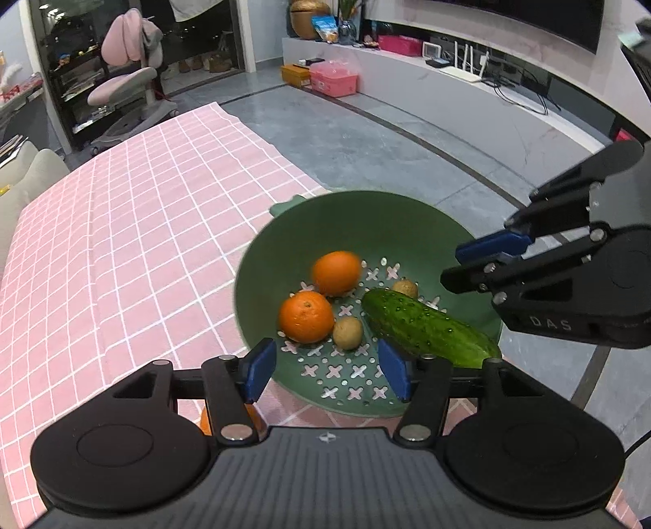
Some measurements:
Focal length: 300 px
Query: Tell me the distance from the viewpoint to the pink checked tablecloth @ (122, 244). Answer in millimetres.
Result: 355 millimetres from the camera.
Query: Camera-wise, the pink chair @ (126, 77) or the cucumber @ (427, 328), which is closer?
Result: The nearer one is the cucumber.
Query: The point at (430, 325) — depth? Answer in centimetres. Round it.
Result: Somewhere near 17 centimetres.
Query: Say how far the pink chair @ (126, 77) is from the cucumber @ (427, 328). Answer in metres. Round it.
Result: Straight line: 1.97 metres.
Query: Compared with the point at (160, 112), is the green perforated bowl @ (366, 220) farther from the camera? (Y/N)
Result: N
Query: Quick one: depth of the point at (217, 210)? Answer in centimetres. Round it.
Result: Approximately 39 centimetres.
